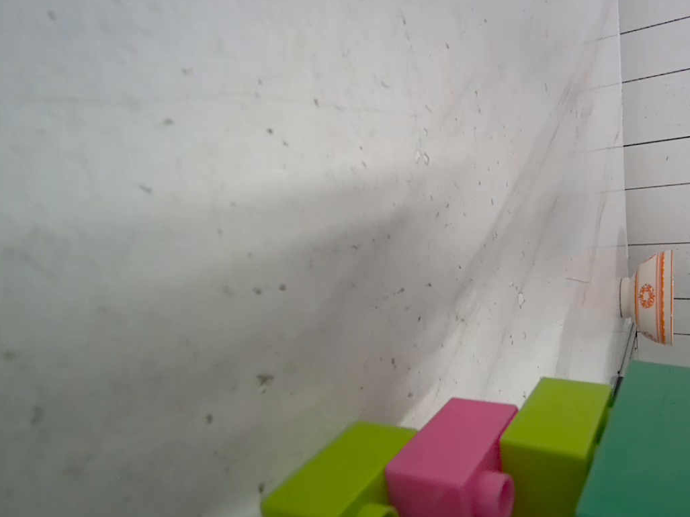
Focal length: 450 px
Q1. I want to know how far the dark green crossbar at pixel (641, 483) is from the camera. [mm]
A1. About 68 mm

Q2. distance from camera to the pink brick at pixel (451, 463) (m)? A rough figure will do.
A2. About 0.09 m

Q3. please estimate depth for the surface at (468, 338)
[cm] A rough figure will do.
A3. About 17 cm

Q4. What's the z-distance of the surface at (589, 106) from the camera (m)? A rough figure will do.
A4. About 0.38 m

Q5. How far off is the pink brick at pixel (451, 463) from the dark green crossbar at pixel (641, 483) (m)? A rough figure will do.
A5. About 0.04 m

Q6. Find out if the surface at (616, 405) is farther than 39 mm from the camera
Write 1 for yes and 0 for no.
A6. 1

